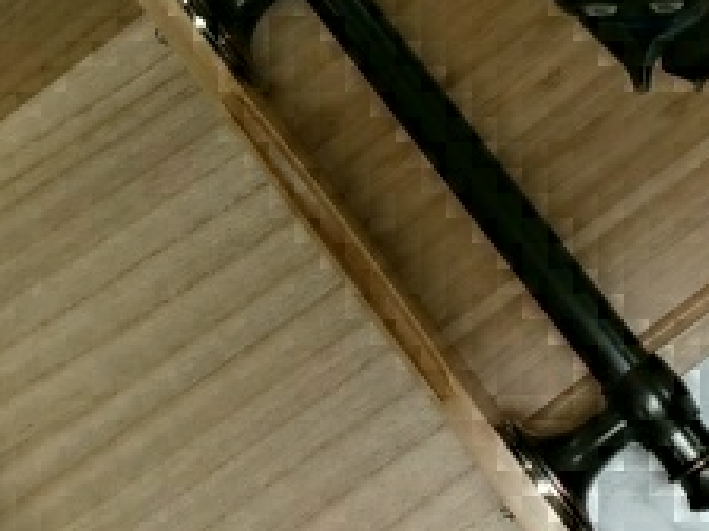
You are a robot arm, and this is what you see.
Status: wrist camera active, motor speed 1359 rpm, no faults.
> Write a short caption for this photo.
Black handle on a wooden edge
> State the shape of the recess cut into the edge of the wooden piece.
It is a long, narrow slot.
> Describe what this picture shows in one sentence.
A close-up shows a glossy black bar handle mounted on the narrow edge of a light wooden piece, with more wood-grain surface behind it.
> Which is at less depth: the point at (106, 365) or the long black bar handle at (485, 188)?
Going with the long black bar handle.
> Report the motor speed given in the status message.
The motor speed is 1359 rpm.
